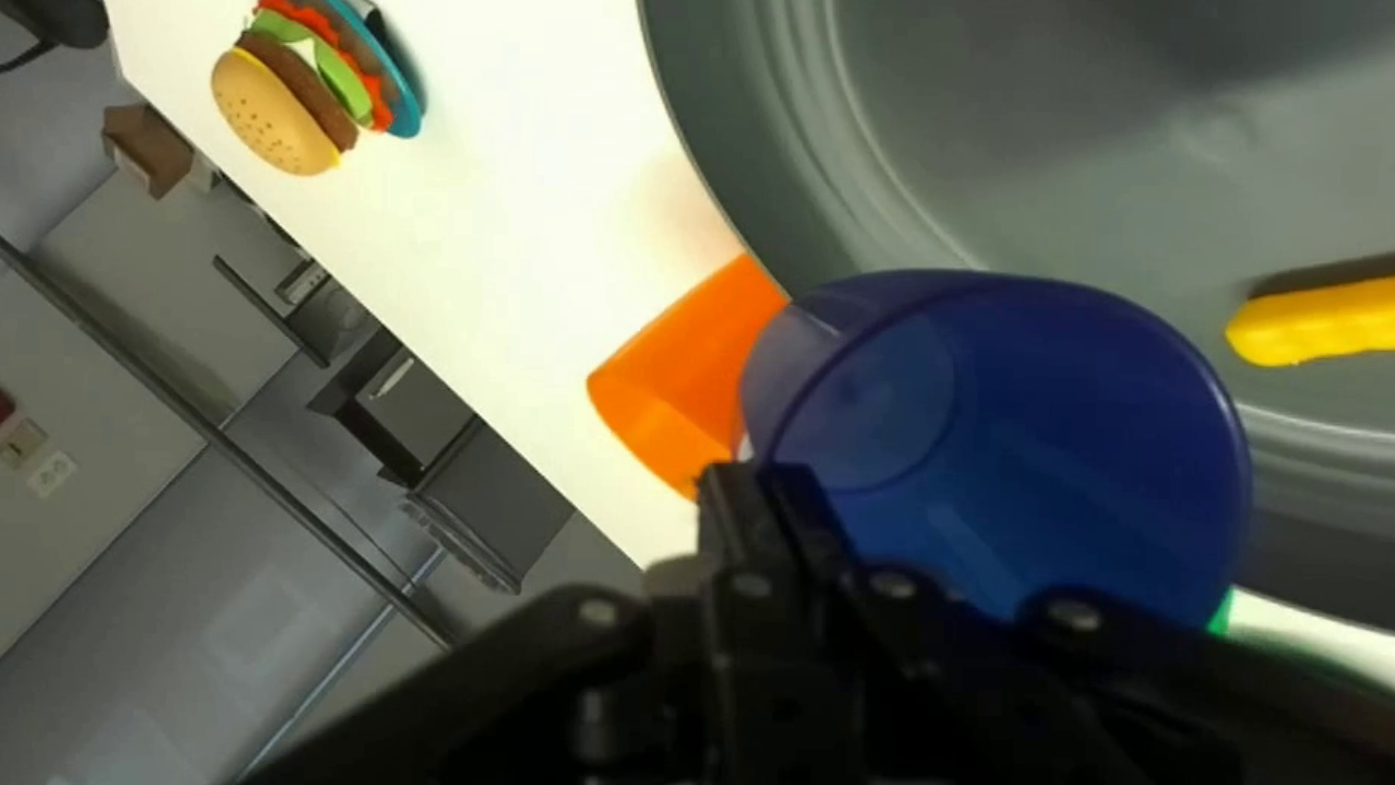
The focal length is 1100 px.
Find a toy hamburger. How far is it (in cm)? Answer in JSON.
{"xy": [307, 80], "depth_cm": 46.5}
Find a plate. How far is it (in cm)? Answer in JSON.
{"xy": [1149, 100], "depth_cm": 23.3}
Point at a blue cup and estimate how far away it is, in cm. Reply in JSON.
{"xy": [1007, 423], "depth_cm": 20.3}
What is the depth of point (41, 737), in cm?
297.8
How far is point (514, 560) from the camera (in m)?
2.84
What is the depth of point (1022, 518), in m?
0.20
